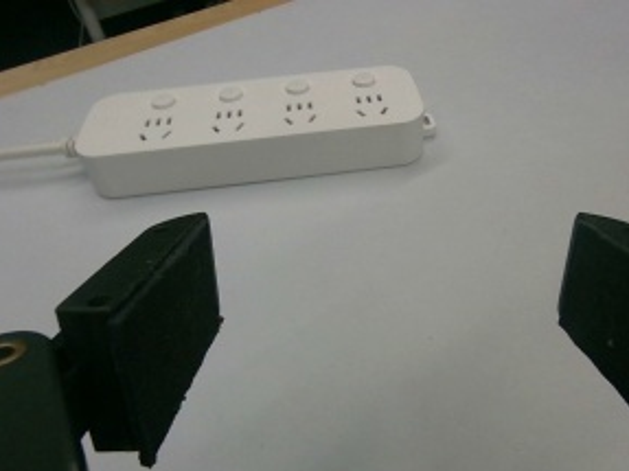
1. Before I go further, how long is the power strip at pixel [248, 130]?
roughly 0.202 m
